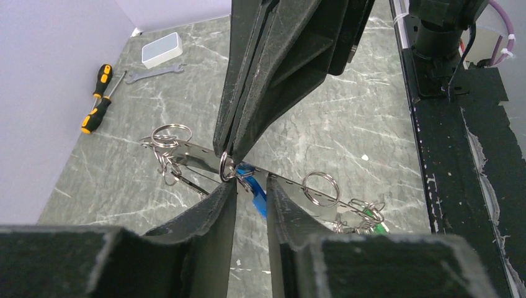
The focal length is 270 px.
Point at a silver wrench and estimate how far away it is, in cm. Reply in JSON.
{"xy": [176, 68], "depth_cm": 64.7}
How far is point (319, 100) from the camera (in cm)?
48.3
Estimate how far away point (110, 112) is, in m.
0.642
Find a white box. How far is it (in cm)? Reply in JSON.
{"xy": [163, 49], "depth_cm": 67.3}
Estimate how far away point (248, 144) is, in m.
0.127
